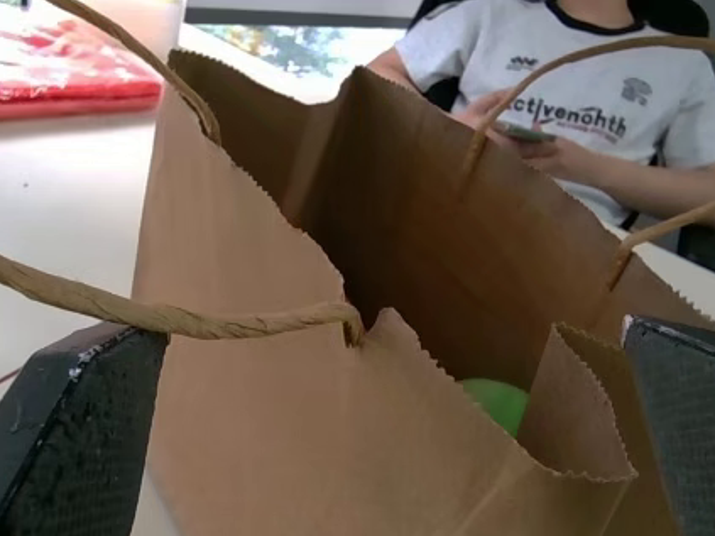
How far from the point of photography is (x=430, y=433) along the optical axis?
141mm

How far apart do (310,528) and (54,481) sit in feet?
0.423

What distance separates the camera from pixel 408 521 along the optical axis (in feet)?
0.493

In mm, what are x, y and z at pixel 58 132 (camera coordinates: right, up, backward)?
(-227, 102, -503)

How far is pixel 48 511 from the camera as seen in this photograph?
0.060 m

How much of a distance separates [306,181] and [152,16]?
470mm

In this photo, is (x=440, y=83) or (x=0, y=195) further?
(x=440, y=83)

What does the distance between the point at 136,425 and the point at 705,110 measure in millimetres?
1184

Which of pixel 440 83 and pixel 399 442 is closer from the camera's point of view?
pixel 399 442

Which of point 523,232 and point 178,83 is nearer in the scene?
point 178,83

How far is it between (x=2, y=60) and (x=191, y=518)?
429 mm

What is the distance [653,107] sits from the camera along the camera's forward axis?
1.076 metres

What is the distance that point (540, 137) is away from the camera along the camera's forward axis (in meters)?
0.980

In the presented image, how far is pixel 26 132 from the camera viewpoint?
19.17 inches

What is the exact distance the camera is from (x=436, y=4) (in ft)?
3.907

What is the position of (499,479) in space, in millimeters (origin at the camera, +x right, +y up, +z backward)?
(27, -41, -129)

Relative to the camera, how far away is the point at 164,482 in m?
0.253

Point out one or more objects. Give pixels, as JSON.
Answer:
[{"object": "seated person", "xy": [584, 73]}, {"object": "lime green plush toy", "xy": [497, 401]}]
